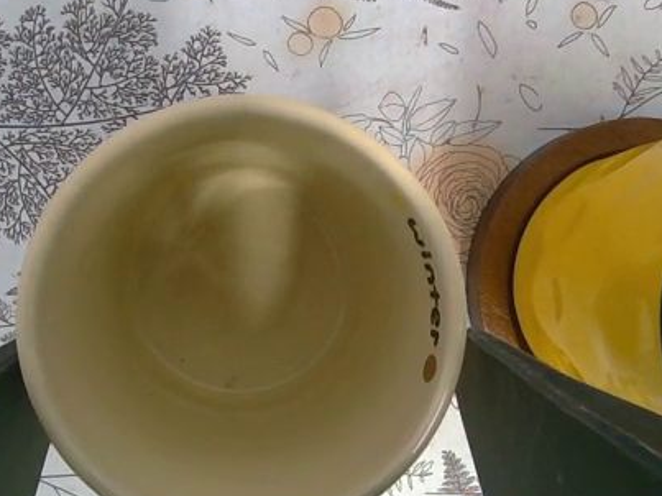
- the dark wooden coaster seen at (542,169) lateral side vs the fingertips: right
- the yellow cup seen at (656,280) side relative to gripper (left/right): right
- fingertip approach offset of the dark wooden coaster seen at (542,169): 2.9 inches
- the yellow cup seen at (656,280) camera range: 5.1 inches
